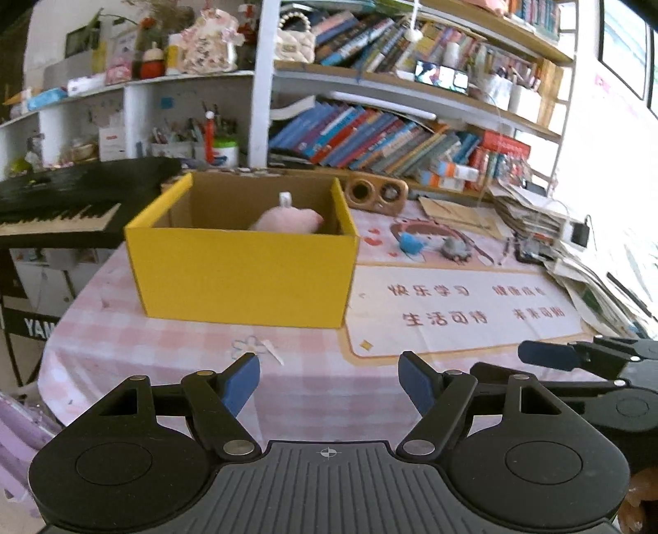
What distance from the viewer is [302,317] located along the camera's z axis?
33.8cm

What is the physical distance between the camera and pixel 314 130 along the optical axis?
775mm

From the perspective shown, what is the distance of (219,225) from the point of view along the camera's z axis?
0.482 m

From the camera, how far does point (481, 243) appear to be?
2.075ft

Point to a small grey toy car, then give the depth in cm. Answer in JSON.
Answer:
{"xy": [455, 249], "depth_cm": 52.7}

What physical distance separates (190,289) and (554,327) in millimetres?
532

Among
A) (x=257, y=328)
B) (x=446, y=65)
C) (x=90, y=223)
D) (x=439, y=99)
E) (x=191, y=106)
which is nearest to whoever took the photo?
(x=257, y=328)

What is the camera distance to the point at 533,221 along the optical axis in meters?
0.680

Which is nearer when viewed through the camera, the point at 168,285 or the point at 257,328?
the point at 168,285

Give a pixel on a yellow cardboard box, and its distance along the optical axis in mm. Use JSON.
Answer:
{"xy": [243, 275], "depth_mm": 298}

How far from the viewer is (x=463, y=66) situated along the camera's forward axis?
0.662 m

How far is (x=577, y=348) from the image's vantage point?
6.28 inches

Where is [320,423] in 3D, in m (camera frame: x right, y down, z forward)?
(-0.011, 0.167, 0.339)

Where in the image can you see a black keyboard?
(54,206)

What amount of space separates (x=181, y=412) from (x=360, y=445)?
58mm

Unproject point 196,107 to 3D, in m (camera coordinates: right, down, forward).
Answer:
(-0.453, -0.598, 0.847)

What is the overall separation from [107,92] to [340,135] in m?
0.918

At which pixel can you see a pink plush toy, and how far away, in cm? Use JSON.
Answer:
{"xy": [288, 220], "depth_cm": 34.7}

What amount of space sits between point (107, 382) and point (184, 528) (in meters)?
0.358

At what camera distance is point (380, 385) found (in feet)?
1.015

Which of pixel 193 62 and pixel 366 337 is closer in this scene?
pixel 366 337
